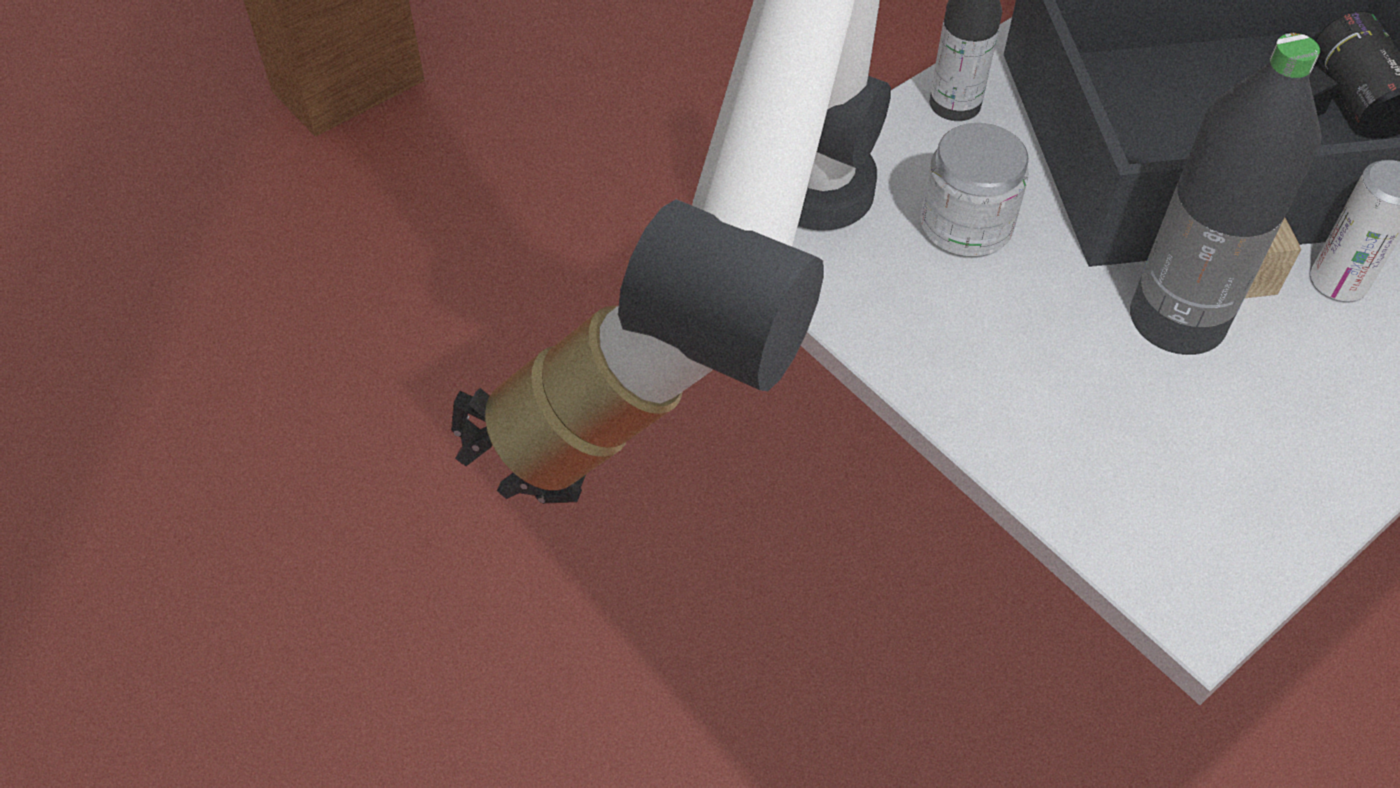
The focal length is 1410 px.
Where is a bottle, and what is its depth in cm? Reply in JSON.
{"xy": [1230, 203], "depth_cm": 110.5}
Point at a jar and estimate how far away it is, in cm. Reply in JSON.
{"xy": [975, 189], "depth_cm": 125.0}
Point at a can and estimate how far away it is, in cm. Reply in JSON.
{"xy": [1361, 235], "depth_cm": 122.5}
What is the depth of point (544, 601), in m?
2.05
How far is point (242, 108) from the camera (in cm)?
265.7
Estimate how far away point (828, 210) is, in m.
1.31
